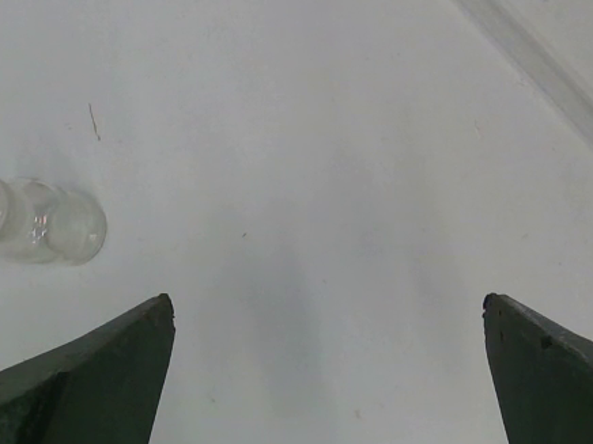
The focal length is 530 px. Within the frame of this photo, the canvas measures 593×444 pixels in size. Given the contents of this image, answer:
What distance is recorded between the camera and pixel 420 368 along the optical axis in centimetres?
29.4

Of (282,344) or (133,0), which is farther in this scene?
(133,0)

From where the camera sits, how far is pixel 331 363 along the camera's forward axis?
0.301 metres

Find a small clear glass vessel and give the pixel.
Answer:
(18, 216)

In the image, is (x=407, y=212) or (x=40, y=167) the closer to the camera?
(x=407, y=212)

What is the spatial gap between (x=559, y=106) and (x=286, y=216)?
173mm

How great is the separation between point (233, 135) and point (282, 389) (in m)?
0.155

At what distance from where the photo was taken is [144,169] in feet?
1.099

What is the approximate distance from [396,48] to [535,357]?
0.841 feet

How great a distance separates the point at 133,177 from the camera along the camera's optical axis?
335 mm

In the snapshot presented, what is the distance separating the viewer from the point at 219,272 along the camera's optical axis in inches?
12.55

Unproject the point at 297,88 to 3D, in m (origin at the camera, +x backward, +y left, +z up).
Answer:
(-0.329, -0.001, 0.081)

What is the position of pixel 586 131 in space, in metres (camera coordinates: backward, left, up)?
(-0.300, -0.169, 0.053)

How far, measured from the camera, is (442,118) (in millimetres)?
313

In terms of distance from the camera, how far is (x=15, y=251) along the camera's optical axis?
0.279 meters

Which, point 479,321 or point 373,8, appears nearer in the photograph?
point 479,321

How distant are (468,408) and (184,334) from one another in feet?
0.555

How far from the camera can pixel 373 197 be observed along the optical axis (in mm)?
312
